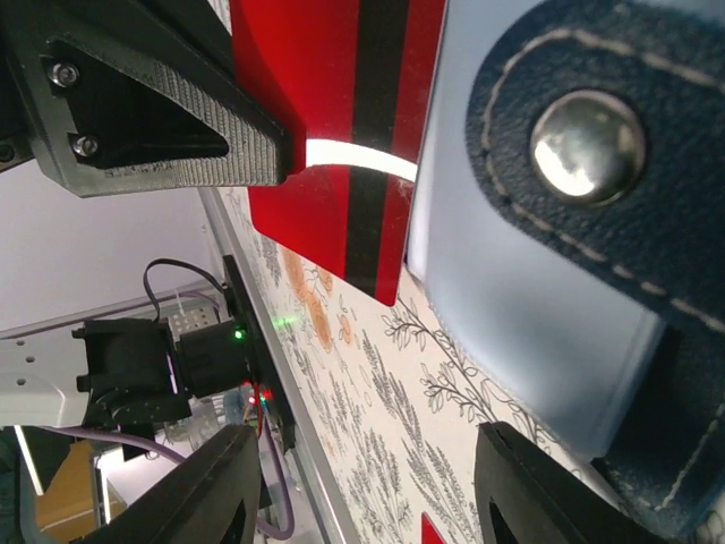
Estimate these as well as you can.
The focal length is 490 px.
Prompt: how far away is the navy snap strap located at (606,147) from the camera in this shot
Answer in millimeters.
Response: 38 mm

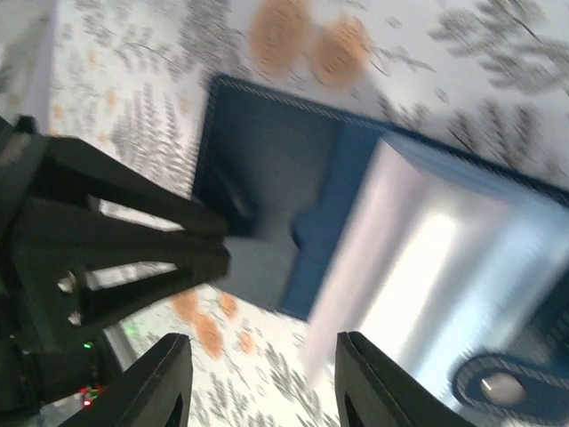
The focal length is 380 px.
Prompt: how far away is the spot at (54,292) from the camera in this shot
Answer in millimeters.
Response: 129 mm

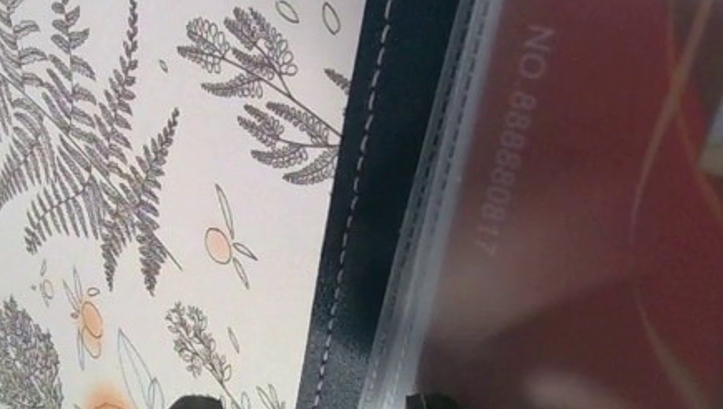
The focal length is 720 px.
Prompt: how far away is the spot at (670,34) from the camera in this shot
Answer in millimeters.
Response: 70 mm

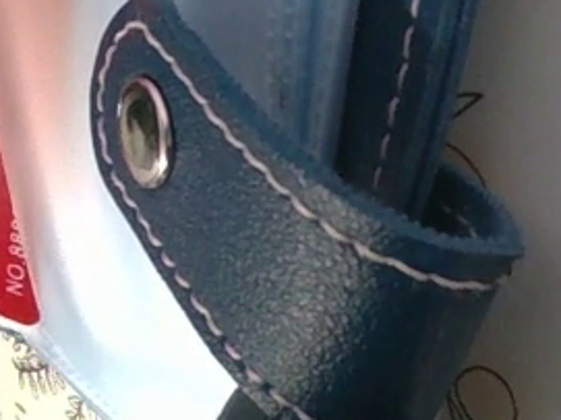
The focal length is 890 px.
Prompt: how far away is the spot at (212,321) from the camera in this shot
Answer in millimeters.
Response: 75 mm

